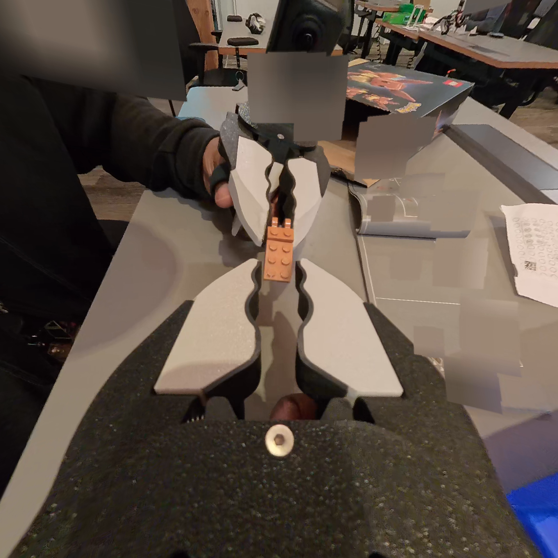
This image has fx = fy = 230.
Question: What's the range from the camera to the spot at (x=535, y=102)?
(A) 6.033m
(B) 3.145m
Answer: B

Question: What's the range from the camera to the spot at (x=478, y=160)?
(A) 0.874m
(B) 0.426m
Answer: B

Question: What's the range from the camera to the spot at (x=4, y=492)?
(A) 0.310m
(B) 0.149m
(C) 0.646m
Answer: B

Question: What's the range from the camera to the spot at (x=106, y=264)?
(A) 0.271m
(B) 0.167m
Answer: A

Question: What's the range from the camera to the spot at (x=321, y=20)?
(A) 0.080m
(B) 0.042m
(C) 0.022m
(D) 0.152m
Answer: D

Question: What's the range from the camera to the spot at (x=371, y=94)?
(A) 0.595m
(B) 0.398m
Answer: B

